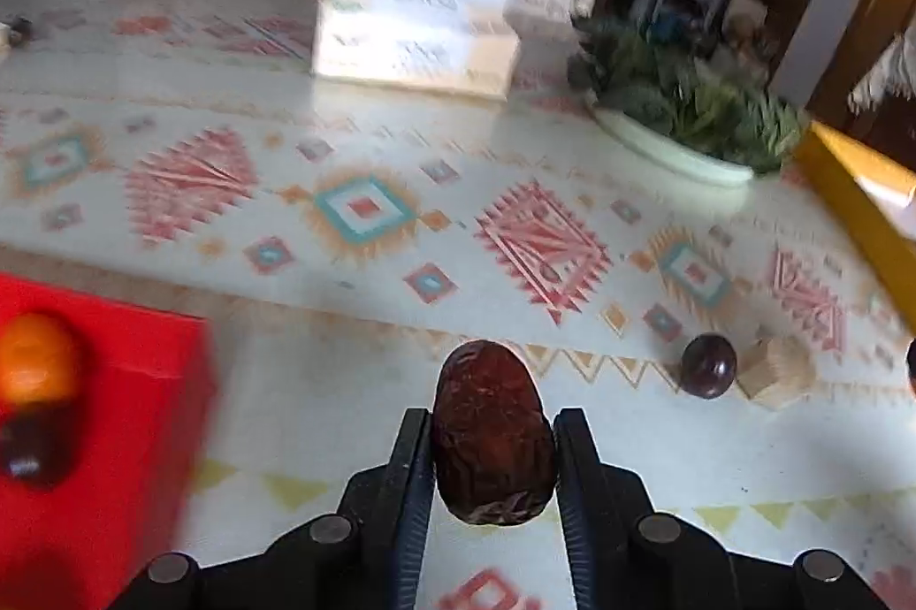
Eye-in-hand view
Sweeping a sheet leftward across the whole view, which ends up covered last: the wrinkly brown date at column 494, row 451 or the dark fruit at column 710, row 359? the wrinkly brown date
Someone says the dark fruit at column 710, row 359 is farther from the camera than the wrinkly brown date. Are they right? yes
Does moving the wrinkly brown date a short way to the left in the image take it farther from the dark fruit at column 710, row 359? yes
